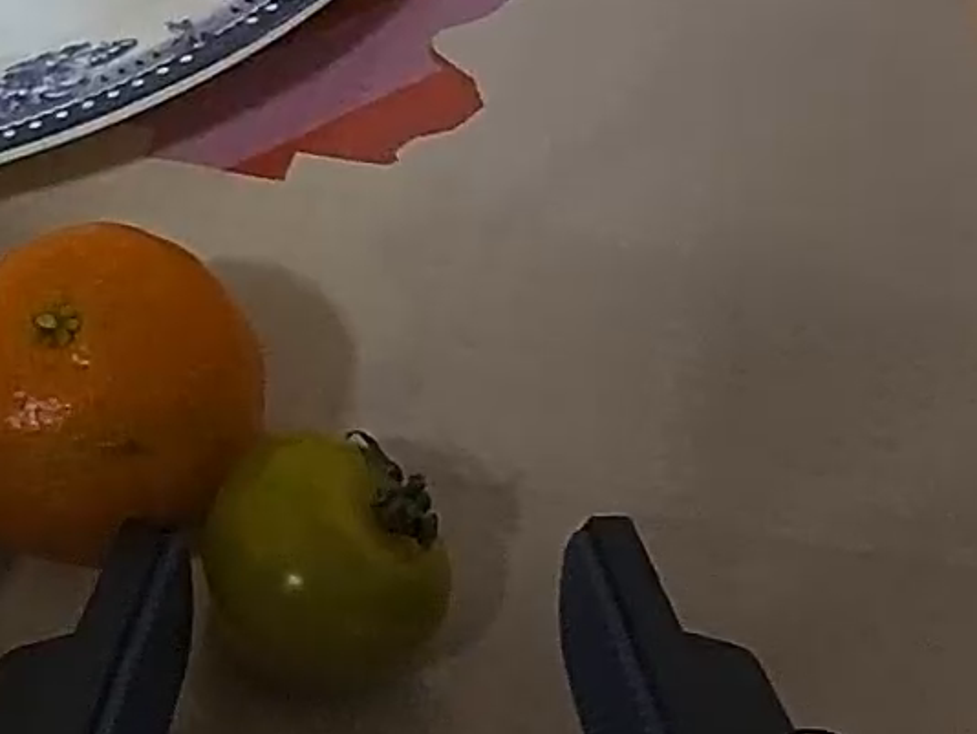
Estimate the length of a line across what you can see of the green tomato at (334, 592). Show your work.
True span ≈ 3.0 cm
Edges: (288, 434), (362, 689)
Span in pixels = √((362 − 288)² + (689 − 434)²) = 266 px
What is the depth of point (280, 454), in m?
0.123
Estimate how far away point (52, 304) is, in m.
0.124
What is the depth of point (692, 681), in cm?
8.4
